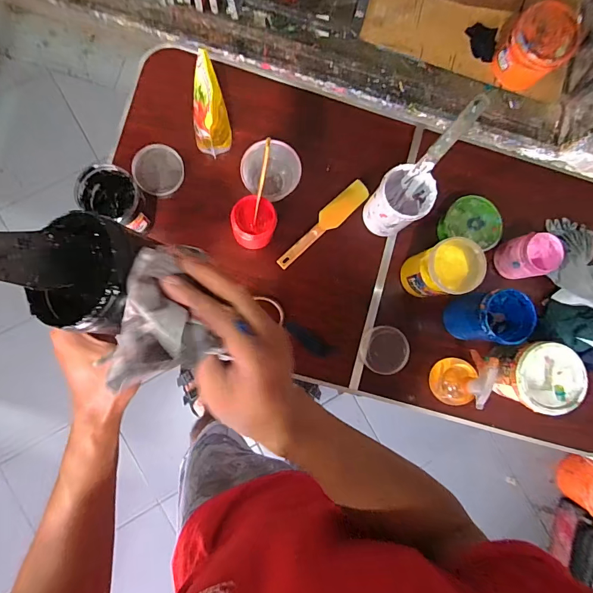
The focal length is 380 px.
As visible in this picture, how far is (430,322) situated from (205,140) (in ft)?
1.849

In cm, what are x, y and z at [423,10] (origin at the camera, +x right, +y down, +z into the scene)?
(48.0, -108.9, 147.6)

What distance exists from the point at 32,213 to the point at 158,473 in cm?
109.9

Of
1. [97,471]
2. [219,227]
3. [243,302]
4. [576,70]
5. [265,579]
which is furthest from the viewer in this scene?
[576,70]

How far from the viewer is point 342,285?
2.628 ft

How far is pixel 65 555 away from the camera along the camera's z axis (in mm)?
326

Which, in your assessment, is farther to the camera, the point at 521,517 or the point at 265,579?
the point at 521,517

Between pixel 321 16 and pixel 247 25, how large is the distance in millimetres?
277

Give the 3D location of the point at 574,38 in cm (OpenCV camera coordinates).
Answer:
(91.2, -84.7, 128.1)

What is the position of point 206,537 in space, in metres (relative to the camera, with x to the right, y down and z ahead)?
(-0.116, 0.311, 0.494)

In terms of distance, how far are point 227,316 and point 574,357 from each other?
709 mm

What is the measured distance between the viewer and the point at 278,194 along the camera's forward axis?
2.590ft

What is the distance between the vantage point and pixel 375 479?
0.361m

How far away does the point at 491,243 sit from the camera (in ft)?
2.537

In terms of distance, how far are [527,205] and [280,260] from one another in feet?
1.856

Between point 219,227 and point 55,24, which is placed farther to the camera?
point 55,24

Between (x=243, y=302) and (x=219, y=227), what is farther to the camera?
(x=219, y=227)

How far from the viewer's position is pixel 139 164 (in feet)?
2.495

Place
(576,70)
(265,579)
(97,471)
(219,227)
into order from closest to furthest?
(265,579), (97,471), (219,227), (576,70)

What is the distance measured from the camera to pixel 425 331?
0.796 m

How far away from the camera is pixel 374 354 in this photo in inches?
31.09

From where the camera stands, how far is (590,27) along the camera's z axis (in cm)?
152.0

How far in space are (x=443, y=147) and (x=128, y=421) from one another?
1.315 metres
